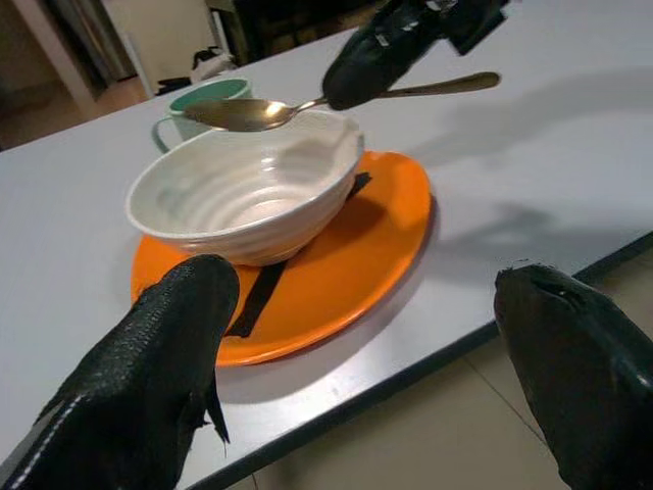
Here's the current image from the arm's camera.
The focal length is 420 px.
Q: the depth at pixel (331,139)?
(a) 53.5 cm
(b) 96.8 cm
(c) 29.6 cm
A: c
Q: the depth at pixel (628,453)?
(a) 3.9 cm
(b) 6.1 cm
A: b
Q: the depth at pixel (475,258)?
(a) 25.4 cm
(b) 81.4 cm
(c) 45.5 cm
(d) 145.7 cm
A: a
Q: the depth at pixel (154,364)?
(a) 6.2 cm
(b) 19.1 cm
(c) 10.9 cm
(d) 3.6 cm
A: a
